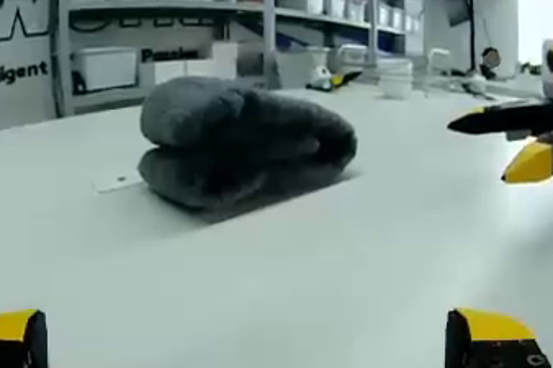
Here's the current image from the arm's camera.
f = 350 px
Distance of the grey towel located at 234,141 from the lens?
About 28.6 centimetres.
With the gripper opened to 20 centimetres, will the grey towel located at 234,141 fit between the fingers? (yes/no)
Yes.
